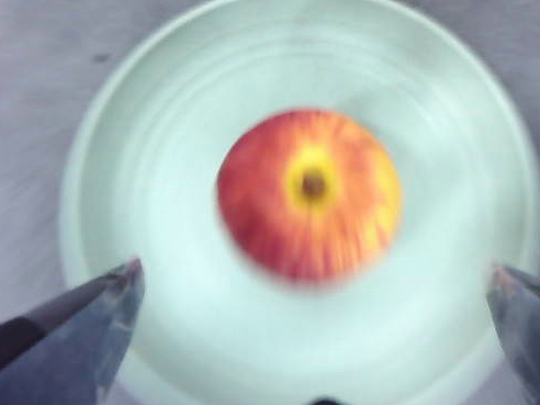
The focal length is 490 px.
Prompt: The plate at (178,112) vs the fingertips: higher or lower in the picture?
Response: higher

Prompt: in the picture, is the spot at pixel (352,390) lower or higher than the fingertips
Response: lower

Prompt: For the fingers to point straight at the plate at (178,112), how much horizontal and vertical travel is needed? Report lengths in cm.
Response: 6.8 cm left; 1.5 cm up

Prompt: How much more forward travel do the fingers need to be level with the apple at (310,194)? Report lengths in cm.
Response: about 3.7 cm

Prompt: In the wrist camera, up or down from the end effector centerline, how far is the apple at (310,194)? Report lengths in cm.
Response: 0.7 cm up

